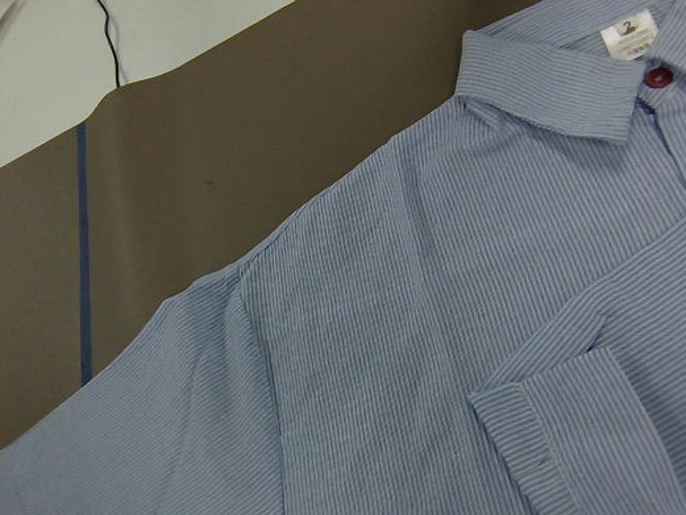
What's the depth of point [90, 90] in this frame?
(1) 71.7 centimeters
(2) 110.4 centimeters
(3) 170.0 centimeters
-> 1
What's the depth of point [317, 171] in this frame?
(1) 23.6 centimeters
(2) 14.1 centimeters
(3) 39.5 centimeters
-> 3
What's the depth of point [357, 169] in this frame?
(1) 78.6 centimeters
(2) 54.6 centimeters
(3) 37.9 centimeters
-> 3
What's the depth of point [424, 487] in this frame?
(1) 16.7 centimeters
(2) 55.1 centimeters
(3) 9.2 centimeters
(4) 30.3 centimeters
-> 4
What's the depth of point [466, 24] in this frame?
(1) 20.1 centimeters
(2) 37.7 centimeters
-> 2
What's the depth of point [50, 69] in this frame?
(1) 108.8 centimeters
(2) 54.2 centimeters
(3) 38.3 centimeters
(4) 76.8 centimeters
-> 4
